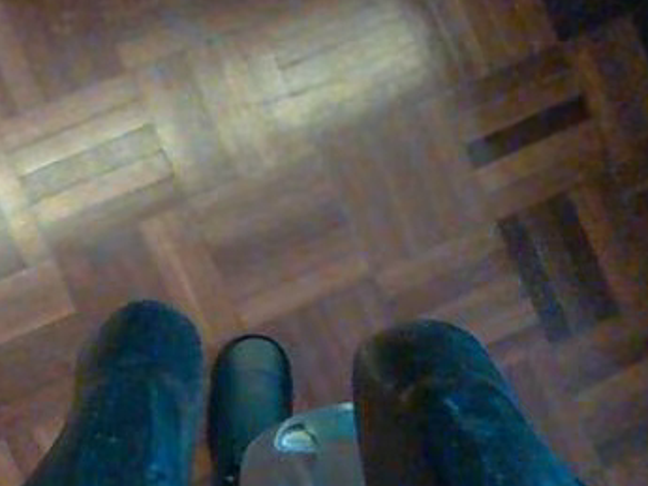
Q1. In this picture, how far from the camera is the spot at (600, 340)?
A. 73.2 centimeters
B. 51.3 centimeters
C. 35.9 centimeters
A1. A

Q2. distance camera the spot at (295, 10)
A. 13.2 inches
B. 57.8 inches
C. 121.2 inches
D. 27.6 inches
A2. D

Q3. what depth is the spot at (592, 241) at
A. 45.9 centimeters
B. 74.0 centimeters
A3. B

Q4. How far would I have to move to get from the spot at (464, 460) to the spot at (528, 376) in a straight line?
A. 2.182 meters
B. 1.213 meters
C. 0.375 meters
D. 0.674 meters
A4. D

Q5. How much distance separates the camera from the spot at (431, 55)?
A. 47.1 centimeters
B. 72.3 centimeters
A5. B

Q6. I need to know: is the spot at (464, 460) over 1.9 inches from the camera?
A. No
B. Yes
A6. B

